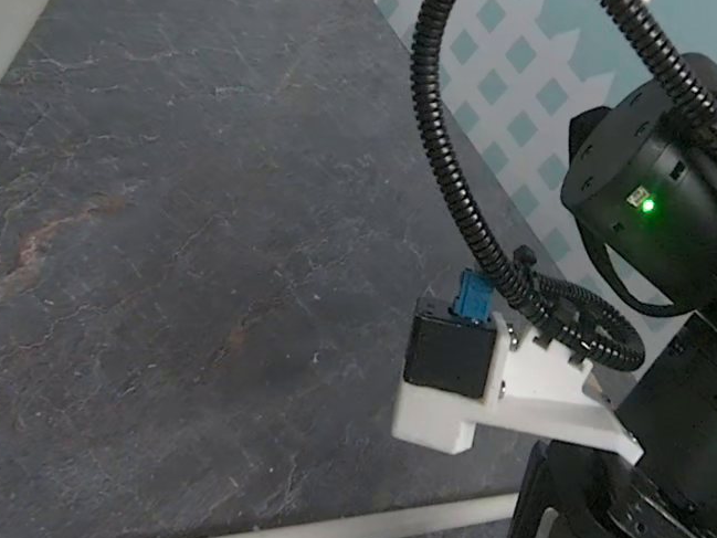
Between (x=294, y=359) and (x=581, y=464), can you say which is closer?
(x=581, y=464)

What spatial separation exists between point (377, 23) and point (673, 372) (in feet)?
2.12

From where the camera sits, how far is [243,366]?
43.5cm

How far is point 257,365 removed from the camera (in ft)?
1.45

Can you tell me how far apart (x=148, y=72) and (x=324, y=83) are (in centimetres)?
19.1

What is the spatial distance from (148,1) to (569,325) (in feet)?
1.51

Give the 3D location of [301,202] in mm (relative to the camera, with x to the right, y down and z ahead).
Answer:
(-39, -48, 554)

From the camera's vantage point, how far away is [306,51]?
69.3 cm

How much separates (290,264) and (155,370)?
13.4cm

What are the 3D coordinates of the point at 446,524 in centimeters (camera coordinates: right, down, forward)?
(5.3, 13.3, 43.0)

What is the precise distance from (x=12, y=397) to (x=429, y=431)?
0.618ft

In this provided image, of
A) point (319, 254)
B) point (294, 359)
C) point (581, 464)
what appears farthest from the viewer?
point (319, 254)

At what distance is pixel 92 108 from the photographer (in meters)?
0.48

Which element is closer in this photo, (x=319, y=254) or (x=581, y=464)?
(x=581, y=464)

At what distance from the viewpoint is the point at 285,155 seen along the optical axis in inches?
22.67

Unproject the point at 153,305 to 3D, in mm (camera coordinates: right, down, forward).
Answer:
(-108, 16, 421)

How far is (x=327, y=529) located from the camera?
37.9 centimetres

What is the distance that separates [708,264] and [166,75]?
0.42 meters

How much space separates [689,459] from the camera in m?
0.26

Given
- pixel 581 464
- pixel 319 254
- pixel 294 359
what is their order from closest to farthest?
pixel 581 464
pixel 294 359
pixel 319 254

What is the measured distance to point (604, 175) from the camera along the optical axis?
9.16 inches

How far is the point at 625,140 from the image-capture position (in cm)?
23.4
